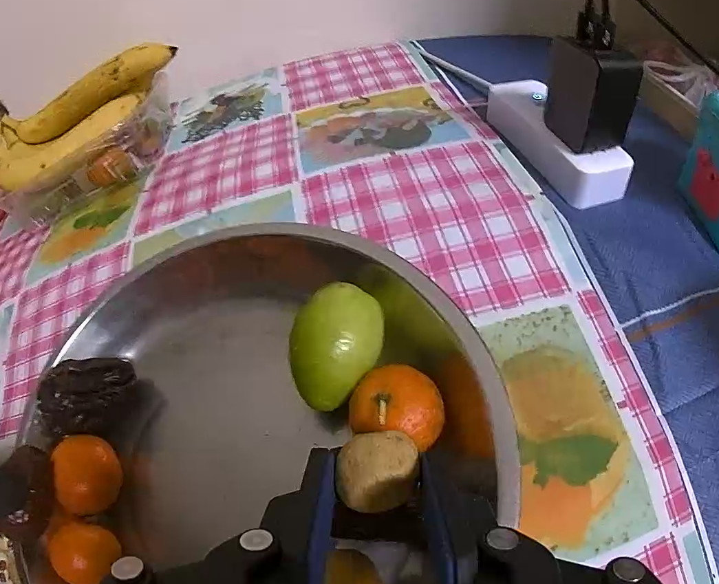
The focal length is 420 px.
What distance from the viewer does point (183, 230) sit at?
25.7cm

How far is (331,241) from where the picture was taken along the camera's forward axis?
19.3 centimetres

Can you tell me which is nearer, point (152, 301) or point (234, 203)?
point (152, 301)

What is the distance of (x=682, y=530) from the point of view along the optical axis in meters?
0.117

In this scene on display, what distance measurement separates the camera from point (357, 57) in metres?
0.390

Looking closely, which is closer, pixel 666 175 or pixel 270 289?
pixel 270 289

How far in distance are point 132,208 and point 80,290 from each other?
79 millimetres

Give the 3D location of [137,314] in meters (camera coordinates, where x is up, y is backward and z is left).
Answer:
(-0.009, -0.208, 0.121)

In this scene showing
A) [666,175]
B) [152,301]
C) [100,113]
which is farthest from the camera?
[100,113]

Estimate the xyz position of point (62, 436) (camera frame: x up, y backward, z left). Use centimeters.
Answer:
(-6.4, -16.0, 14.7)

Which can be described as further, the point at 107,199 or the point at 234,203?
the point at 107,199

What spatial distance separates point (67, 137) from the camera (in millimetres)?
286

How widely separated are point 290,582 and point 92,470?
0.458 feet

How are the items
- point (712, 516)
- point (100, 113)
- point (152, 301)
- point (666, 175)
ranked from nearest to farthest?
point (712, 516), point (152, 301), point (666, 175), point (100, 113)

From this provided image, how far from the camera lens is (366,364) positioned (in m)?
0.164

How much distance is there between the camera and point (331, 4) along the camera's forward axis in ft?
1.240

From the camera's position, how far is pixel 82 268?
0.260m

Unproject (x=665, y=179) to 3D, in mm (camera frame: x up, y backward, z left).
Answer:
(90, -239, -217)

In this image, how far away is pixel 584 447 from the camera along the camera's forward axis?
0.148 m

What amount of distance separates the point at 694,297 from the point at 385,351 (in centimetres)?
17.3

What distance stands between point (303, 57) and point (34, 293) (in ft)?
1.160

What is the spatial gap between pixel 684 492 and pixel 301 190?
26.4cm

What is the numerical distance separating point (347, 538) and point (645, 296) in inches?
7.25
